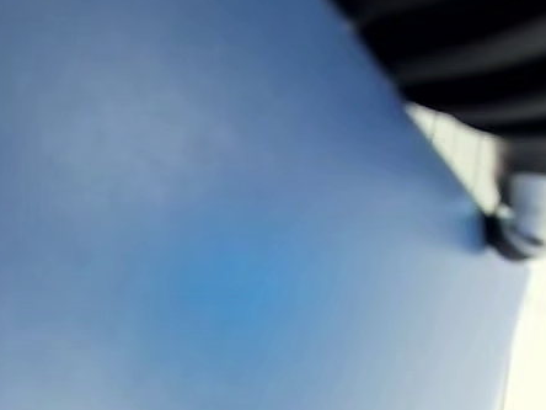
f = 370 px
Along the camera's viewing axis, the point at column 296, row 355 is 3.8 in out.
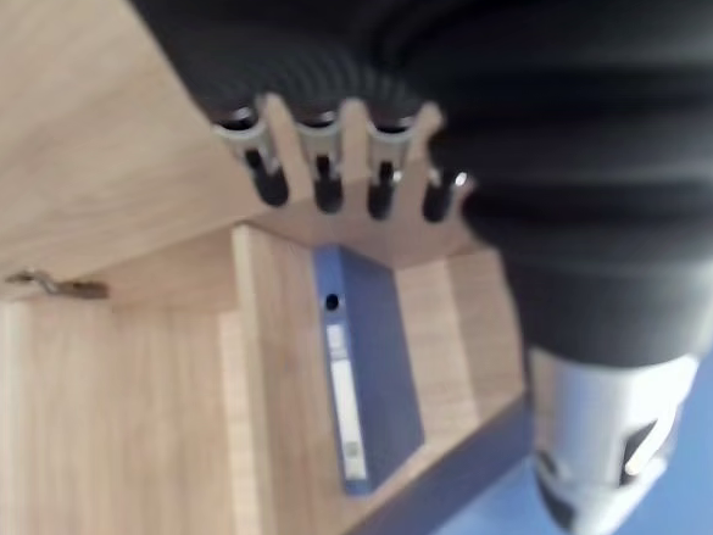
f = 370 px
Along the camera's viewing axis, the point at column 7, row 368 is 20.3 in out.
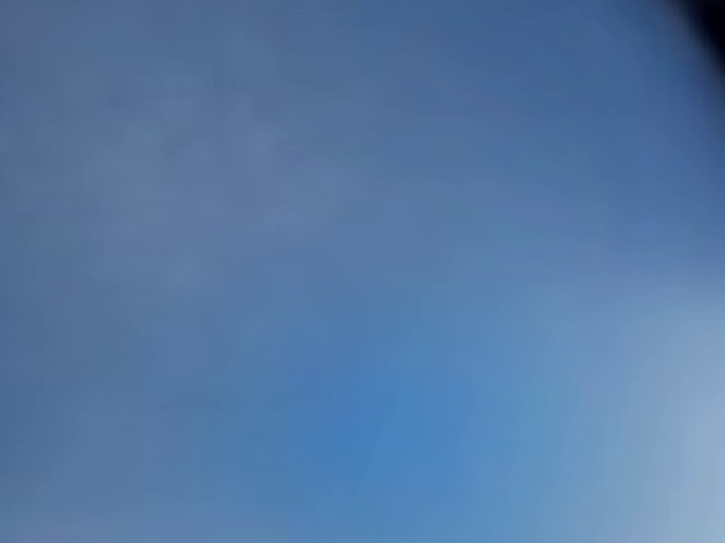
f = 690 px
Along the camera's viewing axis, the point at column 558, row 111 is 4.0 in out.
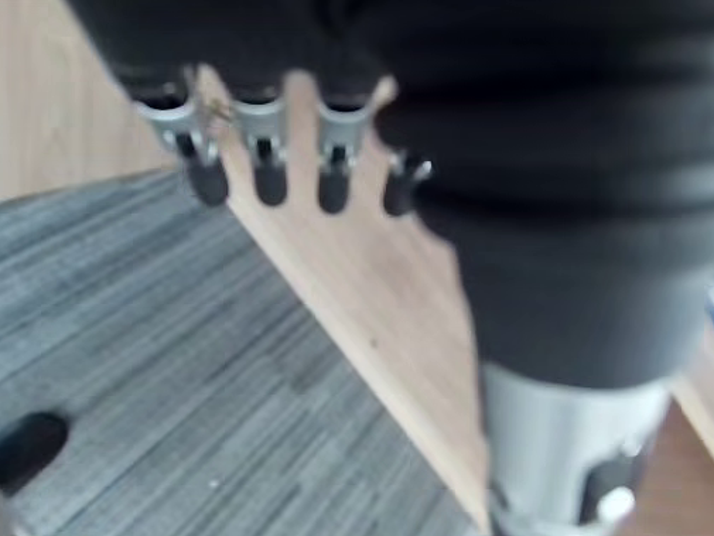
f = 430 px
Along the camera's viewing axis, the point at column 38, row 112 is 15.5 in out.
